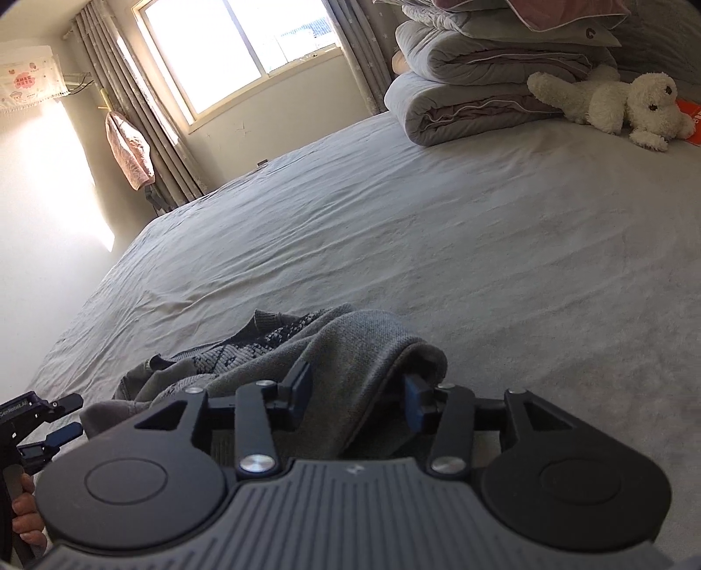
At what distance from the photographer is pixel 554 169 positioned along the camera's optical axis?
0.38 metres

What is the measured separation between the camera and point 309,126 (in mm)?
2252

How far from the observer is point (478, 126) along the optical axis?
0.61m

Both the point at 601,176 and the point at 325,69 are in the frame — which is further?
the point at 325,69

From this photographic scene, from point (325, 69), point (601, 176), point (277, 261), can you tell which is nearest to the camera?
point (601, 176)

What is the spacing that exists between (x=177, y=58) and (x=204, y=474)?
3019mm

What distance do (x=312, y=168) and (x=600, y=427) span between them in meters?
0.92

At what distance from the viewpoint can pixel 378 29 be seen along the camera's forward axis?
5.704 ft

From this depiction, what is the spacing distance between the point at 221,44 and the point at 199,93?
45.4 cm

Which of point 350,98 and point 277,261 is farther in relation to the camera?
point 350,98

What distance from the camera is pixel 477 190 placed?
16.51 inches

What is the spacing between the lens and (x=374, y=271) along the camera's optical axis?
0.37m

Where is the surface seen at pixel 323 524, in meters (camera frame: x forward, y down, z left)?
(0.043, 0.038, 0.005)

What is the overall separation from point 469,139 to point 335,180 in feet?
1.04

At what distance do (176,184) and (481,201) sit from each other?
8.445ft

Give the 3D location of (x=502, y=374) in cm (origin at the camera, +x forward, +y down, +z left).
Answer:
(20.6, 5.7, -10.4)

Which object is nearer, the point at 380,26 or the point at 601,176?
the point at 601,176

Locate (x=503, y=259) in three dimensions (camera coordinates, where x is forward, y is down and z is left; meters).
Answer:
(0.299, -0.032, -0.148)

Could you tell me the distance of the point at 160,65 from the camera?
182.7 centimetres

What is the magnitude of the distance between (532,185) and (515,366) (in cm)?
28.6

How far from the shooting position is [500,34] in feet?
1.39

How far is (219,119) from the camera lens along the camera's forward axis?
2.16m

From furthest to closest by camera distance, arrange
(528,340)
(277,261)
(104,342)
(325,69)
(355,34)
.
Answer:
(325,69) → (355,34) → (104,342) → (277,261) → (528,340)
